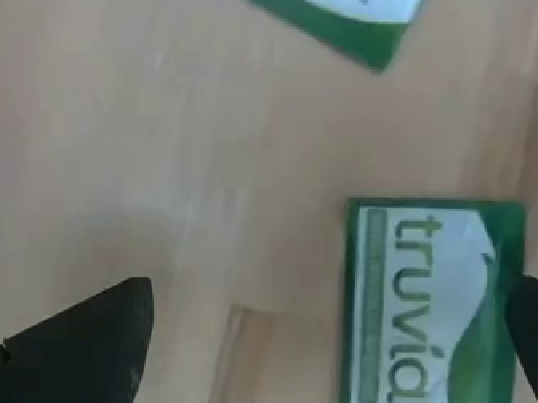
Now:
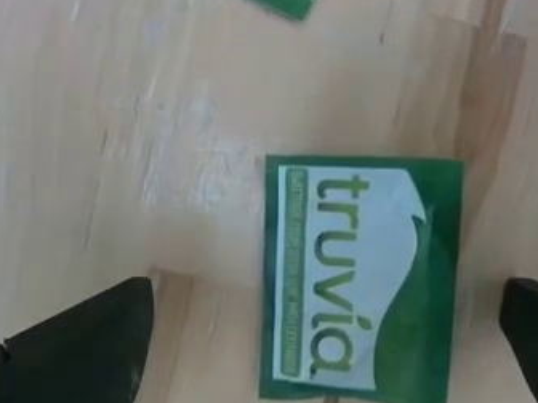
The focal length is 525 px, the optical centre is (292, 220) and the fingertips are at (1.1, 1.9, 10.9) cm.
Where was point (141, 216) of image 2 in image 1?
[223, 255]
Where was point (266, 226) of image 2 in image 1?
[347, 264]
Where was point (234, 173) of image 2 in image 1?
[317, 214]
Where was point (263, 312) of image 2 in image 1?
[342, 345]
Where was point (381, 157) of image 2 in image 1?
[453, 199]
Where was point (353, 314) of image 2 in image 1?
[427, 344]
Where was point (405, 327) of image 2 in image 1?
[475, 354]
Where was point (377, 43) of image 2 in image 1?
[448, 95]
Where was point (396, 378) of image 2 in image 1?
[465, 401]
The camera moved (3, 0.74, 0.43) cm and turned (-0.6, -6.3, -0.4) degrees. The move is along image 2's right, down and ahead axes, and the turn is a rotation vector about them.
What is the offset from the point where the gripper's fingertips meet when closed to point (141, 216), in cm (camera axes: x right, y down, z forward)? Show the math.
Match in image 1: (223, 255)
Lens distortion: small
Corrected for the turn = (223, 255) rotated by (0.6, 6.3, 0.4) degrees = (281, 249)
Parallax in x = 281 - 141 = 140 px
Pixels from centre = 281 - 292 = -11 px
Depth = (focal length × move right - pixels from centre × move ahead) / parallax = (525 × 3 - (-11) × 0.43) / 140 = (1575 - (-4.73)) / 140 = 1579.73 / 140 = 11.3 cm
Right of the camera = (x - centre x) × depth / focal length = (141 - 292) × 11.3 / 525 = -3.3 cm
Down from the camera = (y - centre y) × depth / focal length = (216 - 220) × 11.3 / 525 = -0.1 cm
Offset = (right, down, depth) - fingertips = (-3.3, -0.1, 11.3) - (1.1, 1.9, 10.9) = (-4.4, -2.0, 0.4) cm
Would the fingertips close on that exact spot? maybe
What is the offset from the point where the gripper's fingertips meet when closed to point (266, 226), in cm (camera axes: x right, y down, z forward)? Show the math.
Match in image 1: (347, 264)
Lens distortion: small
Corrected for the turn = (347, 264) rotated by (0.6, 6.3, 0.4) degrees = (406, 260)
Parallax in x = 406 - 266 = 140 px
Pixels from centre = 406 - 292 = 114 px
Depth = (focal length × move right - pixels from centre × move ahead) / parallax = (525 × 3 - 114 × 0.43) / 140 = (1575 - 49.02) / 140 = 1525.98 / 140 = 10.9 cm
Right of the camera = (x - centre x) × depth / focal length = (266 - 292) × 10.9 / 525 = -0.5 cm
Down from the camera = (y - centre y) × depth / focal length = (226 - 220) × 10.9 / 525 = 0.1 cm
Offset = (right, down, depth) - fingertips = (-0.5, 0.1, 10.9) - (1.1, 1.9, 10.9) = (-1.6, -1.8, 0.0) cm
Would the fingertips close on that exact spot? maybe
